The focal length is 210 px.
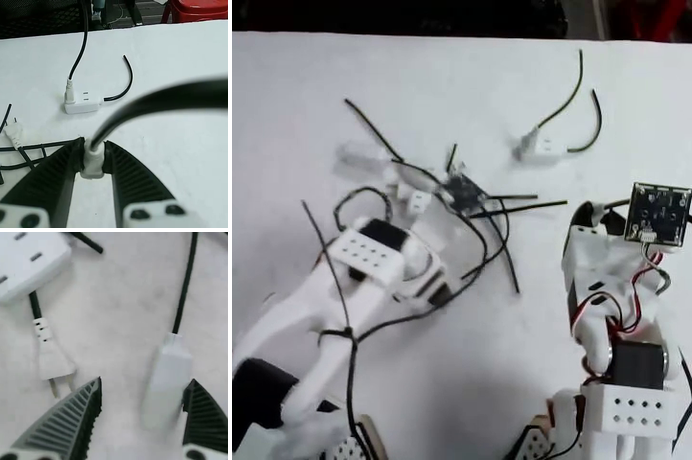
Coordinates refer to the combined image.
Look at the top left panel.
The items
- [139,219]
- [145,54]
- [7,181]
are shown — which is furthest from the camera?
[145,54]

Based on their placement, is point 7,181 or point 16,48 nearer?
point 7,181

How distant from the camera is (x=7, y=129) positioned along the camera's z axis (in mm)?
279

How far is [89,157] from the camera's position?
0.397ft

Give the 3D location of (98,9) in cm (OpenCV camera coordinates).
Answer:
(-4.6, -31.2, 63.9)

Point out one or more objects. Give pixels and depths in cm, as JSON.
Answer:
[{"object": "white plug", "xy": [92, 164], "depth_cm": 12.4}, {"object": "loose plug", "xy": [16, 134], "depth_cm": 27.7}, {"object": "white outlet", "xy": [85, 103], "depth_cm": 28.8}]

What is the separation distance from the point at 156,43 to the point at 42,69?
211 millimetres

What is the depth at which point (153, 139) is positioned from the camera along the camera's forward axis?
0.922 ft

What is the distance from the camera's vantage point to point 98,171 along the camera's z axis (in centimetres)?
12.9

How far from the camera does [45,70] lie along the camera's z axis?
35.8 cm

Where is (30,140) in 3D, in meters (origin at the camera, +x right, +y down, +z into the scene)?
(-0.111, 0.035, 0.280)

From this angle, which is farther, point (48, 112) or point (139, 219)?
point (48, 112)

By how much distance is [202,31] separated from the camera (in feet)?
1.373

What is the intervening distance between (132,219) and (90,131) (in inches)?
8.61

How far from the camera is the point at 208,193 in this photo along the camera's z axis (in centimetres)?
24.2

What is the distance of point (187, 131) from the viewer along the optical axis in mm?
289

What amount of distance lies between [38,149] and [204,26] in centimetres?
38.3

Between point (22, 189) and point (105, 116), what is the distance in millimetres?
219
